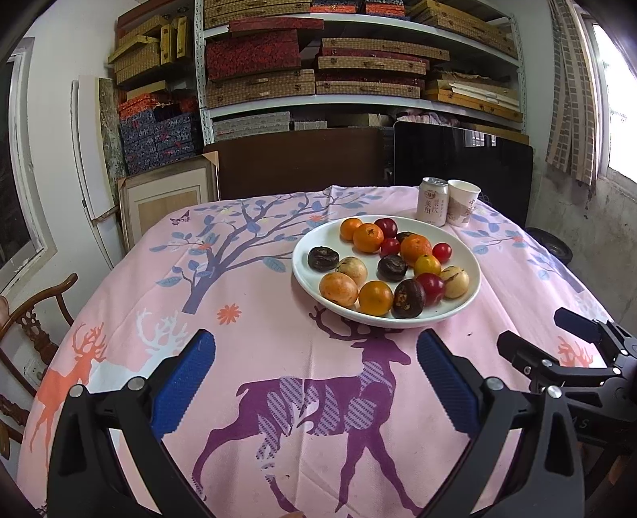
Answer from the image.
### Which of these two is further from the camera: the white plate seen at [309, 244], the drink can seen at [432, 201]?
drink can

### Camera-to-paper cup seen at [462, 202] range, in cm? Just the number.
42.4

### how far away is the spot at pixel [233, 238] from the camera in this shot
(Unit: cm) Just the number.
44.1

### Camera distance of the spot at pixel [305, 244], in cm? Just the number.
36.3

